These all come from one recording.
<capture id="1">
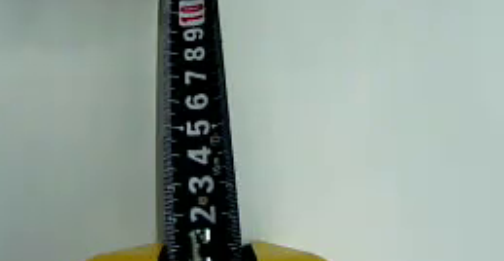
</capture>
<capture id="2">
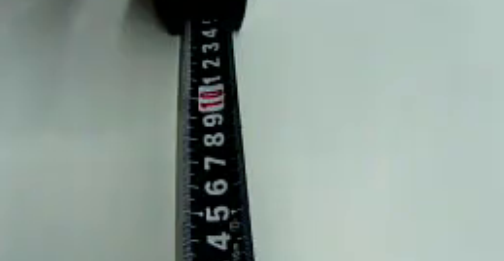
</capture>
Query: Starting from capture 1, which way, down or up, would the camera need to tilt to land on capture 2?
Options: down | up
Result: up
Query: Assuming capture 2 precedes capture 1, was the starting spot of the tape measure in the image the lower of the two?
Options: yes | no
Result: yes
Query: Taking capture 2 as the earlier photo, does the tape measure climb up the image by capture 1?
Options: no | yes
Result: yes
